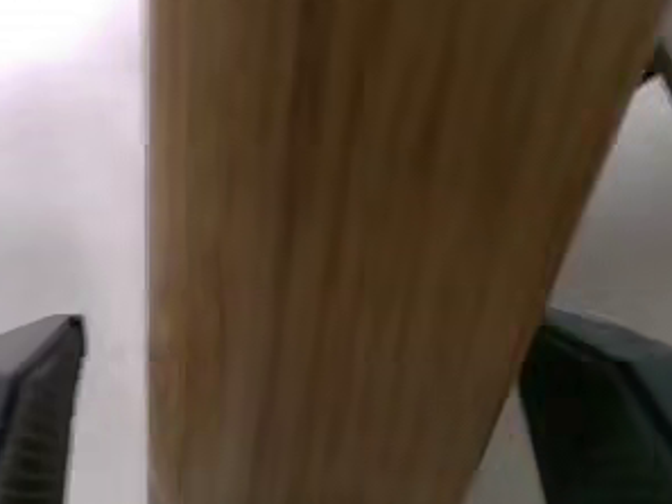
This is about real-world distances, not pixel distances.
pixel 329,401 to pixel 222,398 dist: 9 millimeters
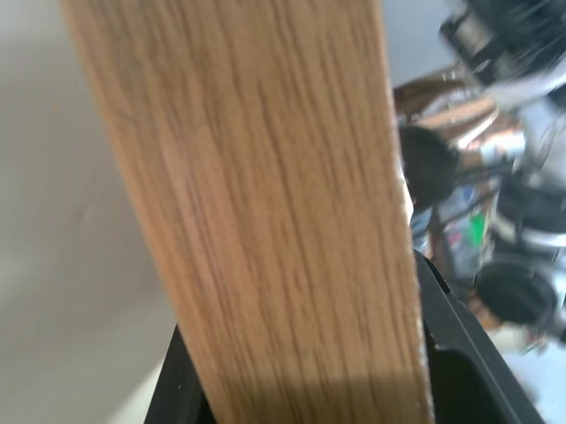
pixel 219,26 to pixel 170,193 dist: 25 millimeters
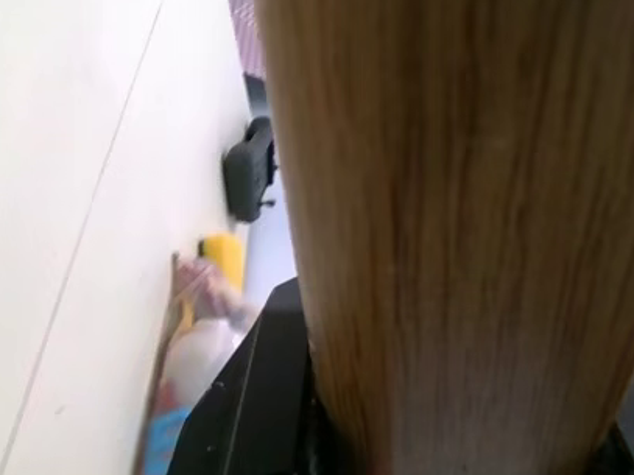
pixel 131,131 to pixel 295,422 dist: 350 millimeters
